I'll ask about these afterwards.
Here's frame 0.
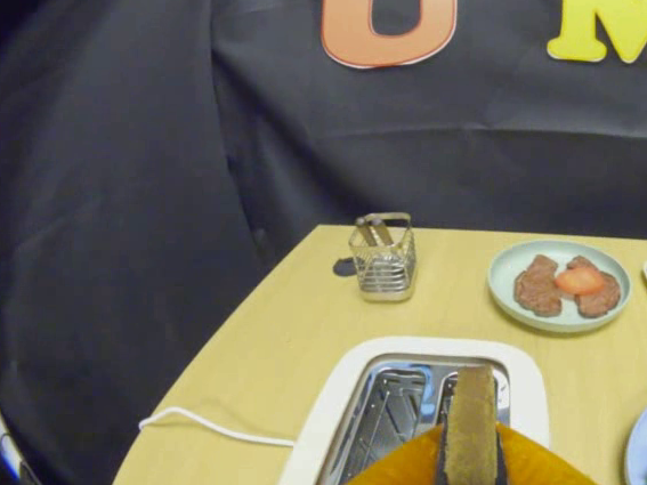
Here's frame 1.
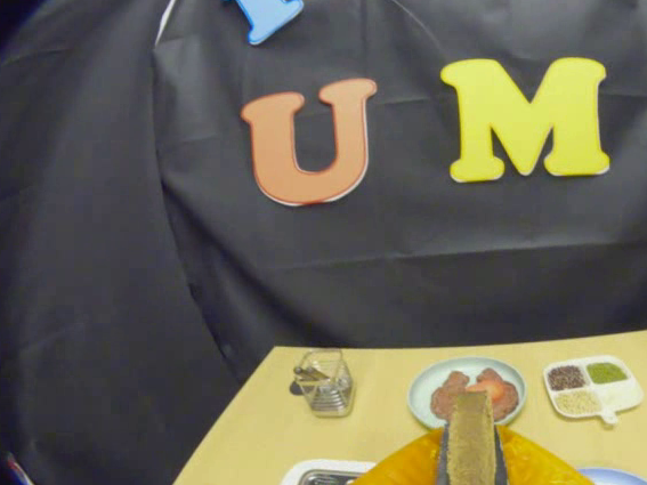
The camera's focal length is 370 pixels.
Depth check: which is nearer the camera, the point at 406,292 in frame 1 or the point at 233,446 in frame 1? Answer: the point at 233,446 in frame 1
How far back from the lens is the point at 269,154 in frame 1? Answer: 85.4 cm
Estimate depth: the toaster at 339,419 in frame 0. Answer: 16.1 cm
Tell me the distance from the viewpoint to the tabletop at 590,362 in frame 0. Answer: 30.4 cm
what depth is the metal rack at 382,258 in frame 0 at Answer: 47.3 cm
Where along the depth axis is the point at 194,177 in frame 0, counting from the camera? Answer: 79.5 cm
